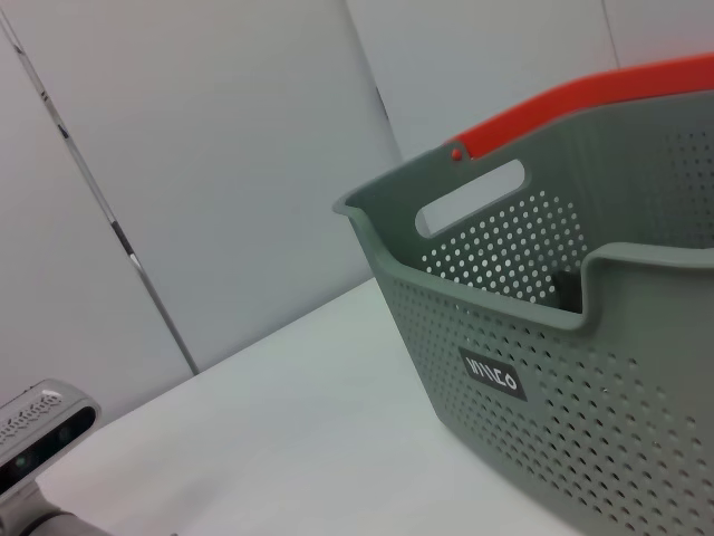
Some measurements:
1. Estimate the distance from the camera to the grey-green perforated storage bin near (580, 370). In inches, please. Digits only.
11.7
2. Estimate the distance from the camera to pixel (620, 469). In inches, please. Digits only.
12.2
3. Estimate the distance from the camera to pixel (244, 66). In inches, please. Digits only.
32.7
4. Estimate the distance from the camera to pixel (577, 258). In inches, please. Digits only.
23.4
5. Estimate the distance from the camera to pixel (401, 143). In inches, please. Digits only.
35.9
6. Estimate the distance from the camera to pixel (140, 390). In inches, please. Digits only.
34.0
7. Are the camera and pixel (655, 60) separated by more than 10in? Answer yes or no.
Yes
